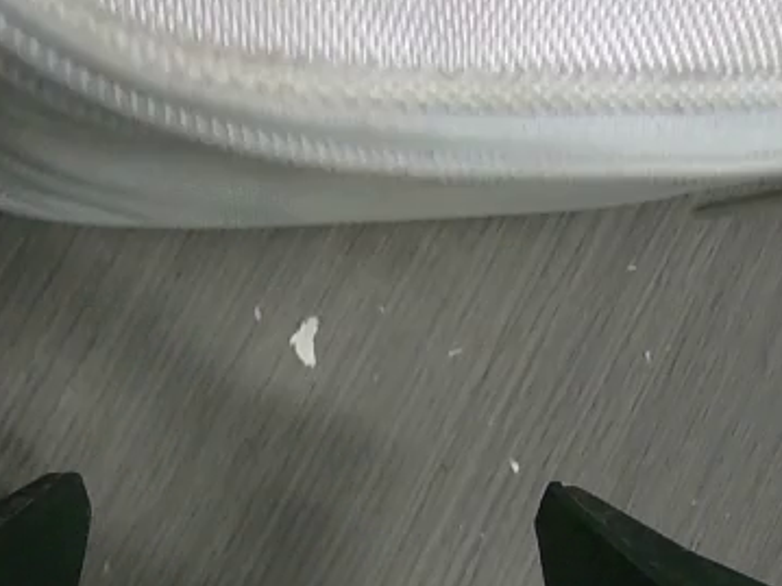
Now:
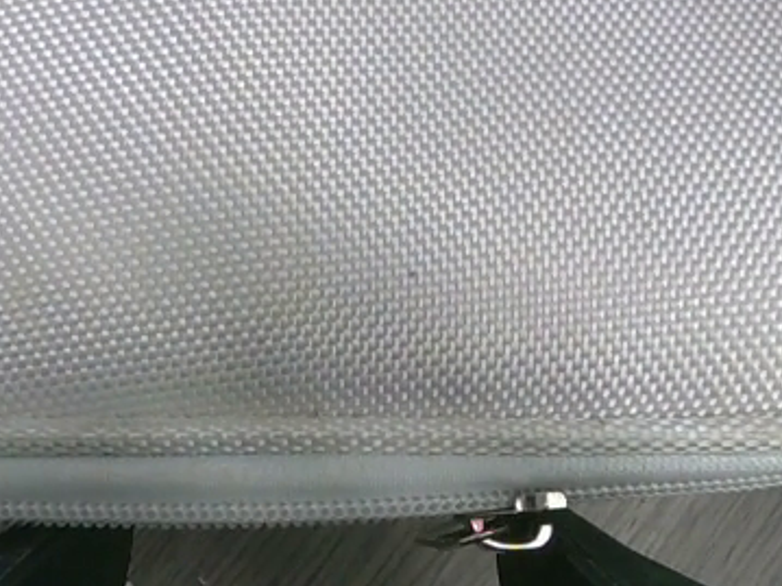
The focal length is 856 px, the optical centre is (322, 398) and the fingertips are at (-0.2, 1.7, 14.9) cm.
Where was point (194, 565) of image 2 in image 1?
[373, 293]
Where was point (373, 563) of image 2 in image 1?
[520, 276]
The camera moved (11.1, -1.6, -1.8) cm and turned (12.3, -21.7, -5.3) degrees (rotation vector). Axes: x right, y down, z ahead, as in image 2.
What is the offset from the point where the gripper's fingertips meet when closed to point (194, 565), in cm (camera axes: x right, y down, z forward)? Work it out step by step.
In image 1: (373, 293)
Lens distortion: small
With the camera's turn undone = (373, 293) rotated by (-12.3, 21.7, 5.3) degrees = (725, 500)
Disparity in x = 725 - 194 = 531 px
Pixels from centre = 725 - 322 = 403 px
Depth = (focal length * move right - pixels from centre * move ahead) / disparity = (856 * 11.1 - 403 * (-1.8)) / 531 = (9501.6 - (-725.4)) / 531 = 10227 / 531 = 19.3 cm
Right of the camera = (x - centre x) * depth / focal length = (194 - 322) * 19.3 / 856 = -2.9 cm
Down from the camera = (y - centre y) * depth / focal length = (565 - 398) * 19.3 / 856 = 3.8 cm
Offset = (right, down, depth) - fingertips = (-2.9, 3.8, 19.3) - (-0.2, 1.7, 14.9) = (-2.7, 2.1, 4.4) cm
Between the fingers? no
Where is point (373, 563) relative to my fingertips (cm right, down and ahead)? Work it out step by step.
In image 1: (520, 276)
Lens distortion: small
With the camera's turn undone = (520, 276) rotated by (-12.3, 21.7, 5.3) degrees = (917, 497)
Disparity in x = 917 - 373 = 544 px
Pixels from centre = 917 - 322 = 595 px
Depth = (focal length * move right - pixels from centre * move ahead) / disparity = (856 * 11.1 - 595 * (-1.8)) / 544 = (9501.6 - (-1071)) / 544 = 10572.6 / 544 = 19.4 cm
Right of the camera = (x - centre x) * depth / focal length = (373 - 322) * 19.4 / 856 = 1.2 cm
Down from the camera = (y - centre y) * depth / focal length = (563 - 398) * 19.4 / 856 = 3.7 cm
Offset = (right, down, depth) - fingertips = (1.2, 3.7, 19.4) - (-0.2, 1.7, 14.9) = (1.4, 2.0, 4.5) cm
Between the fingers? no
